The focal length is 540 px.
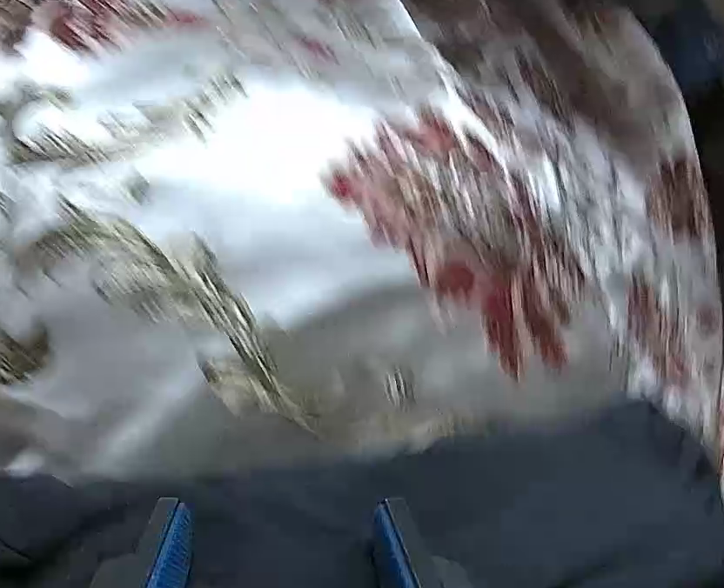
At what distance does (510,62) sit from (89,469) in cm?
71.4

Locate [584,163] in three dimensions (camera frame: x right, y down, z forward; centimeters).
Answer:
(31.0, -18.7, 69.1)

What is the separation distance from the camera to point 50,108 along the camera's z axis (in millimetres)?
200

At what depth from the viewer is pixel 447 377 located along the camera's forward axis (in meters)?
0.204

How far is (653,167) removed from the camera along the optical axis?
2.516ft

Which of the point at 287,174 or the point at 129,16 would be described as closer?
the point at 287,174

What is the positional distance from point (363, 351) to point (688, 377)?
1.941 feet

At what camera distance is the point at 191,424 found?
0.546 ft

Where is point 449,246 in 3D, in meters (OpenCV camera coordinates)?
(0.037, -0.021, 0.228)

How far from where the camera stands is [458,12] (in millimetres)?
574

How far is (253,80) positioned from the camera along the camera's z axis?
242mm

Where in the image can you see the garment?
(467, 512)

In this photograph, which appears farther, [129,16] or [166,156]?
[129,16]

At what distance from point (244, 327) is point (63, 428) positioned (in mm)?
71

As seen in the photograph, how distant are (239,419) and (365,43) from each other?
326 millimetres

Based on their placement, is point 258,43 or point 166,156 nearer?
point 166,156

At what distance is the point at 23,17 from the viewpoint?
0.784 ft

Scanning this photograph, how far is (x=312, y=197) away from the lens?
20.9 centimetres
